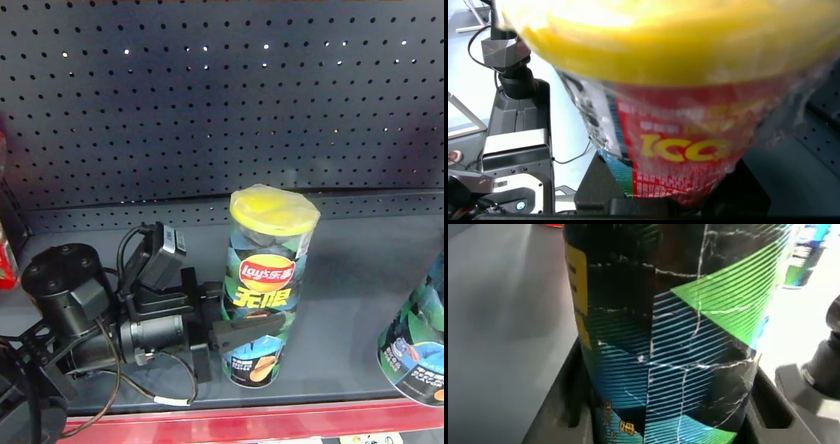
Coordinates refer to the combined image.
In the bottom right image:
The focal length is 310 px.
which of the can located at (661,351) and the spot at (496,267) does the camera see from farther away spot at (496,267)
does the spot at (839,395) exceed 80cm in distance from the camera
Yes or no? no
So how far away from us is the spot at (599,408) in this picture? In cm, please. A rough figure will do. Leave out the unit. 8
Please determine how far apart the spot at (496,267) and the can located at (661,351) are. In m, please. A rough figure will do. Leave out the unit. 0.33
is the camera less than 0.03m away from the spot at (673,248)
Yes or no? no
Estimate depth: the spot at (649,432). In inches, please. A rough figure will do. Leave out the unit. 3
